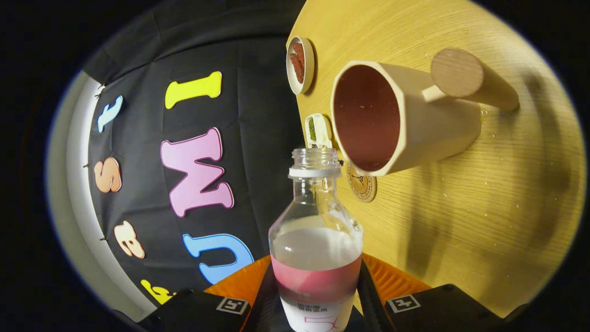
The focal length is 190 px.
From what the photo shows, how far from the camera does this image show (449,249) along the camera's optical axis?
15.4 cm

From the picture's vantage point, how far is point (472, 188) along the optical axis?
129 mm

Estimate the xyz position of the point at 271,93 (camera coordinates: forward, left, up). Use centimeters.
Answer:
(70.7, 10.4, 33.8)

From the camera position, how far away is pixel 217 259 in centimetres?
63.8

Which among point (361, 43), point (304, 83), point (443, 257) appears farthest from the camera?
point (304, 83)

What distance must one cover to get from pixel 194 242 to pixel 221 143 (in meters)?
0.468

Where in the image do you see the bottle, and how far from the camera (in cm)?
[316,240], 9.2 cm

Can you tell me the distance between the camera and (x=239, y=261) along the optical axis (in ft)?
2.132

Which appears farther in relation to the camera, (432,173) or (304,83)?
(304,83)

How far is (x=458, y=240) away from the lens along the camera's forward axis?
0.143 metres

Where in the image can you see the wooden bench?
(491,206)

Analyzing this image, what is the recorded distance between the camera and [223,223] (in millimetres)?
651

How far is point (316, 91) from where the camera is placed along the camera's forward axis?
18.51 inches

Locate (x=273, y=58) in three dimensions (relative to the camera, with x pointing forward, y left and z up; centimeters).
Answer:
(72.1, 12.0, 57.1)

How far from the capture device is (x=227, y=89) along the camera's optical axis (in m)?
0.681

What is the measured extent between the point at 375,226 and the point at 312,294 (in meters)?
0.276

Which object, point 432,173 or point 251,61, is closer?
point 432,173

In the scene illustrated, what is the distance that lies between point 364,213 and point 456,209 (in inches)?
8.27

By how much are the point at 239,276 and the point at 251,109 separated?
694 mm
